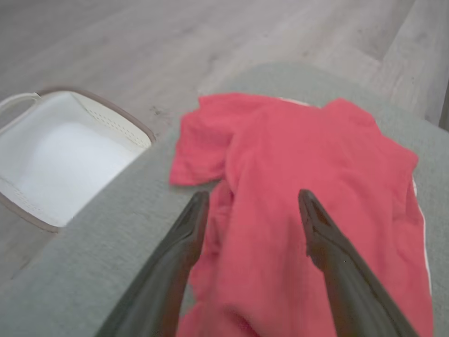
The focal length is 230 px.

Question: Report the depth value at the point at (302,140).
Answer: It's roughly 15.3 centimeters from the lens.

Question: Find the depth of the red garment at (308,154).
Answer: Depth: 14.7 centimeters.

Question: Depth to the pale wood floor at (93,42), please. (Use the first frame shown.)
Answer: 83.8 centimeters from the camera.

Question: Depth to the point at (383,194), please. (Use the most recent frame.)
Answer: Maybe 13.3 centimeters.

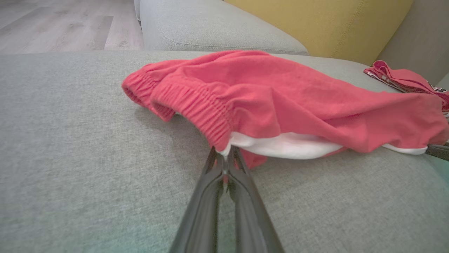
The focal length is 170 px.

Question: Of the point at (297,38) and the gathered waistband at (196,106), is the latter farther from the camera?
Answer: No.

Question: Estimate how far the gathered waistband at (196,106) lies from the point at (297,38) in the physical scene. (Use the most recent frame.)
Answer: approx 83.1 centimeters

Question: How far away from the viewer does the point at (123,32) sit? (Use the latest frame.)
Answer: It's about 138.2 centimeters away.

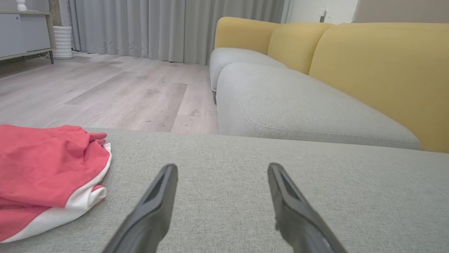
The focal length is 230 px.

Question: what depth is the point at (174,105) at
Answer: I'd say 171.0 centimeters.

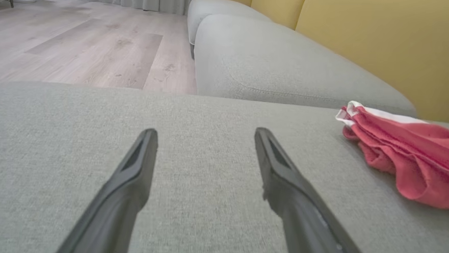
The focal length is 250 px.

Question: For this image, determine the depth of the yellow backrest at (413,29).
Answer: I'd estimate 79.9 centimeters.

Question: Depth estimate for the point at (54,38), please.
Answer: The camera is 158.0 centimeters from the point at (54,38).

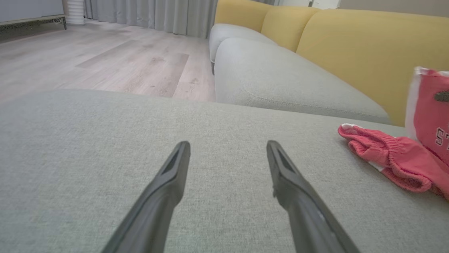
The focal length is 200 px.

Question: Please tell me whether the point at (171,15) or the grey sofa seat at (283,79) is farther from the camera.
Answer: The point at (171,15), by depth.

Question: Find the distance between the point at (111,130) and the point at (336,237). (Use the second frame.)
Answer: Estimated: 17.1 centimeters.

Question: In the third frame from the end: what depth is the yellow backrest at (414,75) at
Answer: It's 80.2 centimeters away.

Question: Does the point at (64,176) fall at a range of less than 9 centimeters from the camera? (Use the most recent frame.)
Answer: No.

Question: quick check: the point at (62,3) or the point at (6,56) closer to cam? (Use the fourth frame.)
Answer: Closer: the point at (6,56)

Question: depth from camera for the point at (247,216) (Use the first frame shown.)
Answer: About 12.5 centimeters from the camera.

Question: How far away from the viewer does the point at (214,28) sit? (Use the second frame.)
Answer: Maybe 51.8 centimeters.

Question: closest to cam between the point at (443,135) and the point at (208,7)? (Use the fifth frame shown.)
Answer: The point at (443,135), by the look of it.

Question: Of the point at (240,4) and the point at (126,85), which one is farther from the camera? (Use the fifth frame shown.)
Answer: Farther: the point at (240,4)

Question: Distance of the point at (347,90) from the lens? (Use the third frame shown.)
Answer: That's 117.6 centimeters.

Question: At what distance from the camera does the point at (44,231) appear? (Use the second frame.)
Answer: The depth is 7.8 centimeters.

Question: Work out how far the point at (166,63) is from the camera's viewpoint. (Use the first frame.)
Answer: Its depth is about 80.9 centimeters.

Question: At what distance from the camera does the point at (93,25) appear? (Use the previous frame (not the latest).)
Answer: That's 207.7 centimeters.

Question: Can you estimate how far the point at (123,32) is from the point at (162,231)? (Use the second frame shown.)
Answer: Just about 176.2 centimeters.

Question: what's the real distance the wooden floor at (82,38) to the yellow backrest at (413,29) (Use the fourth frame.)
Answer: 188.6 centimeters or so.

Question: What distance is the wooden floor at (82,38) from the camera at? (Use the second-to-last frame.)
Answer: About 169.9 centimeters from the camera.

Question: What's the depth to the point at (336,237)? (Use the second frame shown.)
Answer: Somewhere near 10.4 centimeters.

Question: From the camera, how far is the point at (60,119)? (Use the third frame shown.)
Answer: 125.6 centimeters from the camera.

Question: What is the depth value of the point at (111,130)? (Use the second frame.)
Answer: Looks like 12.8 centimeters.

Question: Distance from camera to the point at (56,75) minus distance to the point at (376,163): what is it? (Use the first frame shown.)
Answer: 60.7 centimeters, approximately.

